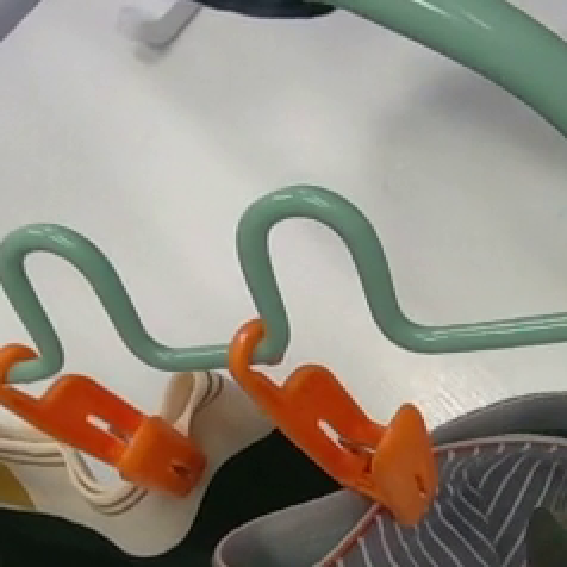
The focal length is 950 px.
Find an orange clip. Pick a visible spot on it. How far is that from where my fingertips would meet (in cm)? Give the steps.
Where the fingertips would meet: pixel (258, 538), depth ≈ 14.9 cm
Orange clip: pixel (82, 415), depth ≈ 20.3 cm
Ahead = object depth - fingertip depth = 20.3 - 14.9 = 5.4 cm
Right of the fingertips ≈ -4.0 cm
Down from the fingertips ≈ -1.9 cm
Straight-line distance = √(ahead² + right² + down²) = √(5.4² + (-4.0)² + (-1.9)²) = 7.0 cm
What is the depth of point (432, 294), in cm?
49.6
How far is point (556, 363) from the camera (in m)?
0.454
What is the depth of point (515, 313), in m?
0.472
